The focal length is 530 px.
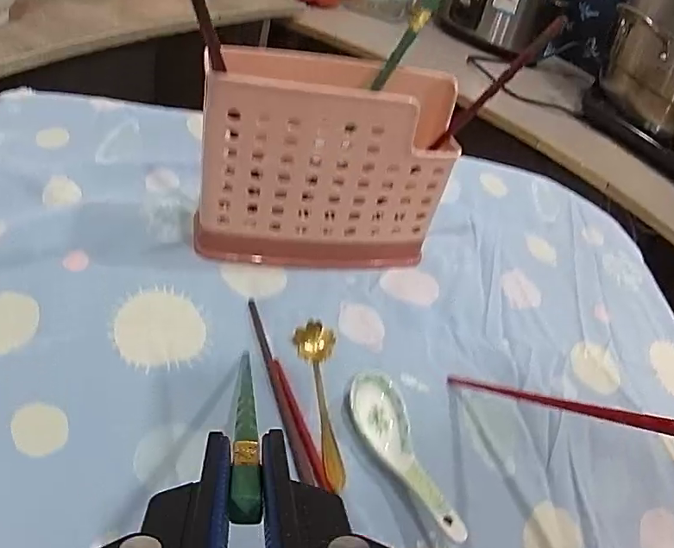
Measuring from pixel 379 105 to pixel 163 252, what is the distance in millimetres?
192

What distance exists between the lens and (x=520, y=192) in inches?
22.26

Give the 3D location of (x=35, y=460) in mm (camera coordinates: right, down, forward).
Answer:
(-160, 100, 239)

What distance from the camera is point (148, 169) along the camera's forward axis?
1.489 ft

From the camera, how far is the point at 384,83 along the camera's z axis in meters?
0.39

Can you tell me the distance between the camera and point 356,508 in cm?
27.4

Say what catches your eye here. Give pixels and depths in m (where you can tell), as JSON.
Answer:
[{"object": "white ceramic soup spoon", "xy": [394, 437], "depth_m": 0.310}, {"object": "dotted blue tablecloth", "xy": [38, 285], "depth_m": 0.327}, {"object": "gold flower-bowled spoon", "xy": [320, 385], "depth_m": 0.331}, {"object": "green chopstick", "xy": [246, 437]}, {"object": "pink perforated holder", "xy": [324, 181], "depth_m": 0.367}]

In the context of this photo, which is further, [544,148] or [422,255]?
[544,148]

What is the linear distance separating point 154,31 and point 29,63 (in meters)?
0.18

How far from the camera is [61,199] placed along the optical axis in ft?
1.30

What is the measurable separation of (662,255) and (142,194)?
771mm

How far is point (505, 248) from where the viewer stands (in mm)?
494

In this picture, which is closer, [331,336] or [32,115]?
[331,336]

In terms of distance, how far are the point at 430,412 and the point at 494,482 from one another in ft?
0.21

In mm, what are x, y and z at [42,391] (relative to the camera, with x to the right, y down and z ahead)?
(-171, 68, 272)

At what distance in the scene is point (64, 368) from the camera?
0.29 meters

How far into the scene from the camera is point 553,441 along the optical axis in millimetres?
336

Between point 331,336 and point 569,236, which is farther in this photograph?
point 569,236
